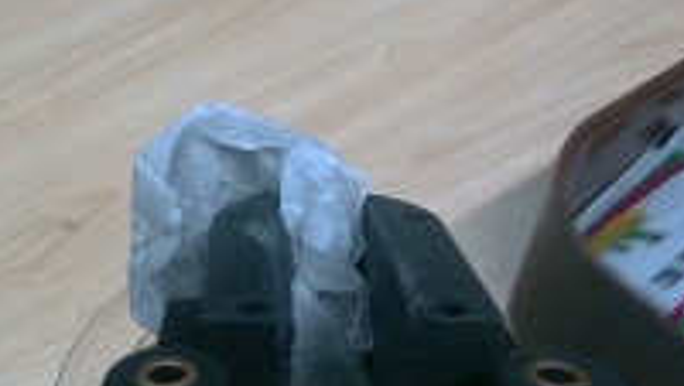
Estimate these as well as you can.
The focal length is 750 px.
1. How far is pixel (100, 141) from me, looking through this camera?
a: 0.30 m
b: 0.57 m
a
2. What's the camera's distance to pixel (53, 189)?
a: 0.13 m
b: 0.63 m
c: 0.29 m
c
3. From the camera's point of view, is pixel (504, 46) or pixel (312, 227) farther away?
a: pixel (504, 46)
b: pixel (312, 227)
a
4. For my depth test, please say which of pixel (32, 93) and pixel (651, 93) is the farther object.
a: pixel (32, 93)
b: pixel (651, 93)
a
